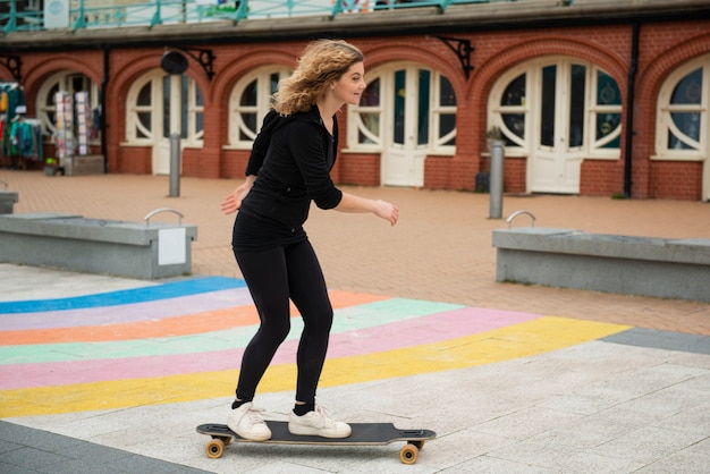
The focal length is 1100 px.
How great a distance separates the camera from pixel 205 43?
27.3 meters

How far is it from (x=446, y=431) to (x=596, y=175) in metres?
17.3

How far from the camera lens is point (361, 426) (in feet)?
15.7

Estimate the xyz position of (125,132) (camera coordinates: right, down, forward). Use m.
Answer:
(-6.34, -2.90, 30.30)

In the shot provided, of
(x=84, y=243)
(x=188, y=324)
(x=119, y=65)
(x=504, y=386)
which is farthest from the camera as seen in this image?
(x=119, y=65)

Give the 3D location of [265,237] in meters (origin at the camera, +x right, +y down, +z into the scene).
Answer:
(-0.37, 0.00, 4.60)

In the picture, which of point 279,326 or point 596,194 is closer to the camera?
point 279,326

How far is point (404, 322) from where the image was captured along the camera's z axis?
325 inches

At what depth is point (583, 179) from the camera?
21844 mm

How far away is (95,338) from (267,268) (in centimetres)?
329

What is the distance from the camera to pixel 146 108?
29.8 m

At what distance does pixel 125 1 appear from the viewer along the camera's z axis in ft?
103

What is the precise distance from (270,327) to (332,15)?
20601 mm

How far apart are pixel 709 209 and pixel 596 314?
10.8m

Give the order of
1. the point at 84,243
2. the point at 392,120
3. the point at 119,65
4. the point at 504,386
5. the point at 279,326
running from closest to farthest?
the point at 279,326
the point at 504,386
the point at 84,243
the point at 392,120
the point at 119,65

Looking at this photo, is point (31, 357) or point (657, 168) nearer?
point (31, 357)

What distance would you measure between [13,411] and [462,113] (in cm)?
1857

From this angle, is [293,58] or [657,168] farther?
[293,58]

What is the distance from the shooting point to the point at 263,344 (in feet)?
15.4

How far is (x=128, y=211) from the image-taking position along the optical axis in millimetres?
17953

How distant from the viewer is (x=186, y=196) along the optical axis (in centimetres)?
2134

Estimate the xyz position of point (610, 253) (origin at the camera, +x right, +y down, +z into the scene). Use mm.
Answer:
(2219, 143, 9523)

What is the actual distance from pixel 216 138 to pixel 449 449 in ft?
76.8
